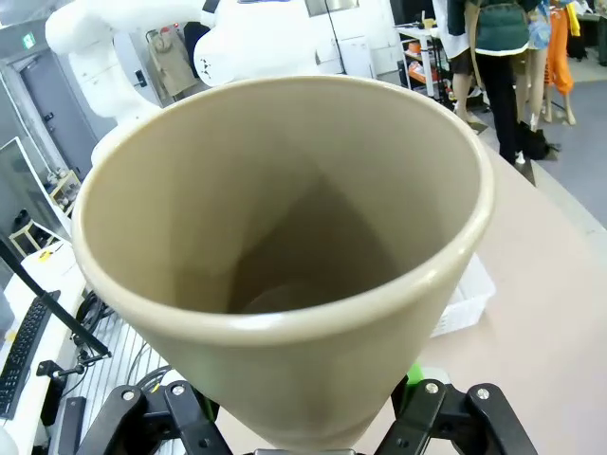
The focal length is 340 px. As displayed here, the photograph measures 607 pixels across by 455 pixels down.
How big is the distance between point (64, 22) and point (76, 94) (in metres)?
3.427

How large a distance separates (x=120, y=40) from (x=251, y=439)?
365.0cm

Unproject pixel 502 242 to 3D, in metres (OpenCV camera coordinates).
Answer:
(0.298, 0.002, 0.467)

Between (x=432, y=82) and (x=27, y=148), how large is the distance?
362.2 centimetres

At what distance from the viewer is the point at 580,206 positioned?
4.780 ft

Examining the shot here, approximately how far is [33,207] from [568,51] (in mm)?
5027

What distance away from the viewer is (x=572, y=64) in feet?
9.027

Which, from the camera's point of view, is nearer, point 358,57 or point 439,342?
point 439,342

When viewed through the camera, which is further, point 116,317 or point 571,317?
point 116,317

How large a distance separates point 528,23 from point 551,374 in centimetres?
194.5

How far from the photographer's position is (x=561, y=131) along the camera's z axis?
1.956 metres

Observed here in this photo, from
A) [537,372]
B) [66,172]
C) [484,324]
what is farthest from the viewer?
[66,172]

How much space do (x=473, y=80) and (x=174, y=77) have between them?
284.4cm

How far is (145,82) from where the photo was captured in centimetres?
297.8

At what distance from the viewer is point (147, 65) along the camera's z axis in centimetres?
298.4

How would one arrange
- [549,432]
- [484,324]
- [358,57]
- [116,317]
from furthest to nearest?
[358,57]
[116,317]
[484,324]
[549,432]

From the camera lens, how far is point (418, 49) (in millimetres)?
2520

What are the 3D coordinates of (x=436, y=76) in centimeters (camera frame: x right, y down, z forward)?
(108.1, -135.4, 249.1)

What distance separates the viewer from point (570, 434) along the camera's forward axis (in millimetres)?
245

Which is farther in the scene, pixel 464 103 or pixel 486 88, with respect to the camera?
pixel 464 103

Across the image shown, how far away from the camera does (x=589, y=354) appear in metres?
0.297

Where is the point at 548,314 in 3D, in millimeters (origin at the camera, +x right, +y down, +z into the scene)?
(310, 94, 359)

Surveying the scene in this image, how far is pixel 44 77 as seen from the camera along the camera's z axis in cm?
300.2
